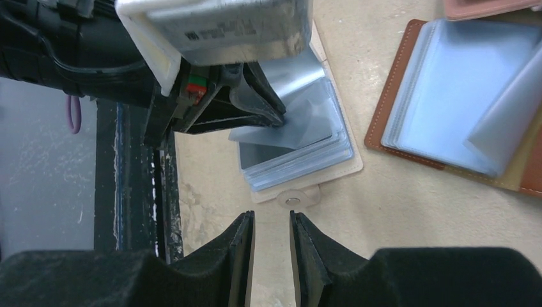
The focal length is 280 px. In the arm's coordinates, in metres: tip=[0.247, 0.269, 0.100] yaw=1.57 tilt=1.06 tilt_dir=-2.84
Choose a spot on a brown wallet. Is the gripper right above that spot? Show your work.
Brown wallet: pixel (520, 179)
Spot straight below the gripper: (324, 225)
Gap right in the picture ≈ 0.127 m
Gap up in the picture ≈ 0.024 m
Picture right, in the arm's axes = (cos(yaw), sin(yaw)) = (cos(1.57), sin(1.57)) = (0.001, 1.000)
Picture up, in the arm's axes = (-sin(yaw), cos(yaw)) = (-1.000, 0.001)
Move = gap right × picture right + gap up × picture up = 0.127 × (0.001, 1.000) + 0.024 × (-1.000, 0.001) = (-0.024, 0.127) m
Target = tip + move = (0.247, 0.269) + (-0.024, 0.127) = (0.223, 0.396) m
Length of the move = √((-0.024)² + 0.127²) = 0.129 m
Lined up (within 0.02 m)? 0.129 ≥ 0.02, so no
